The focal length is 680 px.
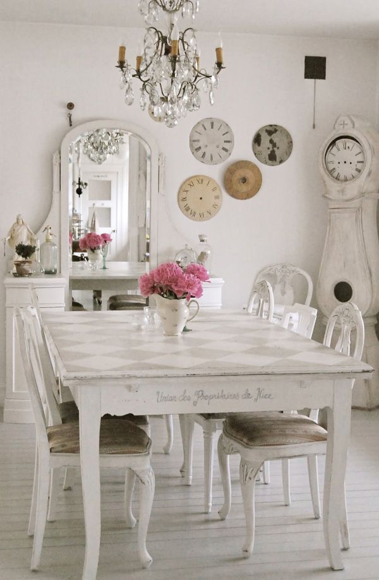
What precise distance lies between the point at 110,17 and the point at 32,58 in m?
0.60

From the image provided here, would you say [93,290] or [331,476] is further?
[93,290]

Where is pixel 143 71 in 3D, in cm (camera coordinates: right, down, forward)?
(-19, -90, 280)

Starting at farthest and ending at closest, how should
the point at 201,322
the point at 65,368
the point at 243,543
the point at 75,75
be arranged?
the point at 75,75 → the point at 201,322 → the point at 243,543 → the point at 65,368

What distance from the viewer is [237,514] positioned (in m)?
2.91

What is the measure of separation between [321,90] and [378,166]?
30.9 inches

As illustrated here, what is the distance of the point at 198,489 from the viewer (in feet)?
10.5

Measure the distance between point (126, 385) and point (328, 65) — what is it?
3.54 m

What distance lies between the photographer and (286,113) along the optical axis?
4891 mm

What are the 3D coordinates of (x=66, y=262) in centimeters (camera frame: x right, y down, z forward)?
(-86, -19, 471)

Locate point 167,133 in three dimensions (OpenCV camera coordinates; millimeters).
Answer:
(-158, -1101, 4773)

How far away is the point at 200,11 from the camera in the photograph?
426 centimetres

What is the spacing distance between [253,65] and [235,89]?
22 cm

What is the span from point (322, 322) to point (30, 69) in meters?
2.71

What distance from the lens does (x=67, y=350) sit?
2.53 metres

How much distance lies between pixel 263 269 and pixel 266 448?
265cm

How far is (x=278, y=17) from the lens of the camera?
4402 mm

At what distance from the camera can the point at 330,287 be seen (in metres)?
4.75

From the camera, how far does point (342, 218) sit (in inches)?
185

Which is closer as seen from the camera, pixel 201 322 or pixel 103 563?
pixel 103 563

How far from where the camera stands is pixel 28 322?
8.55 ft

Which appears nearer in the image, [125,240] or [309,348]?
[309,348]

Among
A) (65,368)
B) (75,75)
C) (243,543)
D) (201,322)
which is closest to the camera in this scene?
(65,368)
